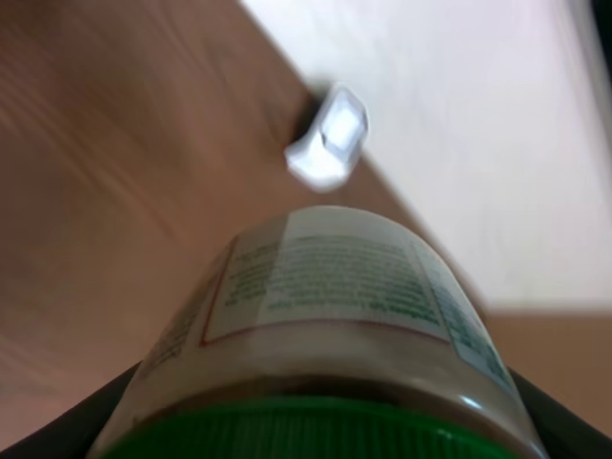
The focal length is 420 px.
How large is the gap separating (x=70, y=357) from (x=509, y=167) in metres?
0.667

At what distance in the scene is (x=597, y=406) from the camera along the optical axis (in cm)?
85.3

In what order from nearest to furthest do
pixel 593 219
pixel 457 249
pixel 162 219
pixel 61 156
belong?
pixel 61 156 < pixel 162 219 < pixel 593 219 < pixel 457 249

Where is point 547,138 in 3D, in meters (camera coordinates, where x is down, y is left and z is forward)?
(-0.136, -0.360, 0.608)

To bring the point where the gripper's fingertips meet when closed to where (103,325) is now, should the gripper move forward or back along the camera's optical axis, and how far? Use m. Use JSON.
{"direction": "forward", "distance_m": 0.325}

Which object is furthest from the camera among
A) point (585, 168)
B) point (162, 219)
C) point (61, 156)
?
point (585, 168)

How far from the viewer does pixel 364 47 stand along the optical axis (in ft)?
1.917

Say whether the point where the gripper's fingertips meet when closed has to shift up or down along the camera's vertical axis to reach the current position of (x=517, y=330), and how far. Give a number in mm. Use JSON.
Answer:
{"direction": "down", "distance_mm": 225}

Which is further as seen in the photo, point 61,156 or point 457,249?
point 457,249

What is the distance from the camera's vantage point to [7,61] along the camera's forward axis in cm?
37.8

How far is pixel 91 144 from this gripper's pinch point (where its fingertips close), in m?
0.415

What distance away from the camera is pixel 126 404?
66 millimetres

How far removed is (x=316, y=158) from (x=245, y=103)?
12.6cm

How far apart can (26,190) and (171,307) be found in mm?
189

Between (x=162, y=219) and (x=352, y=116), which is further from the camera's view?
(x=352, y=116)

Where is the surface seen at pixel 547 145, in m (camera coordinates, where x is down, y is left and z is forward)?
(-0.126, -0.366, 0.619)

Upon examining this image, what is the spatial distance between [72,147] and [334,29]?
37.5cm

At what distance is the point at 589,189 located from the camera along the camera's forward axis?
66.2 cm

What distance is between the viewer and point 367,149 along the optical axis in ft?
2.476

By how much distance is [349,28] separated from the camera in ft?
1.860

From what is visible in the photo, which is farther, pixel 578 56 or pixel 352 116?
pixel 352 116

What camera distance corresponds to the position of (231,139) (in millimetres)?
558

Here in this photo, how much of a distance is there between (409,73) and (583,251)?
0.514 meters

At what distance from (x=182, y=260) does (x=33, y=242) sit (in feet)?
0.505

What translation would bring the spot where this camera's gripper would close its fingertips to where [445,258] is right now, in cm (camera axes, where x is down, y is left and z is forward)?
(3.4, -33.0, 88.0)

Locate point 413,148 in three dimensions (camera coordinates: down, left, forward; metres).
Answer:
(-0.140, -0.187, 0.716)

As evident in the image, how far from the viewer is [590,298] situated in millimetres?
917
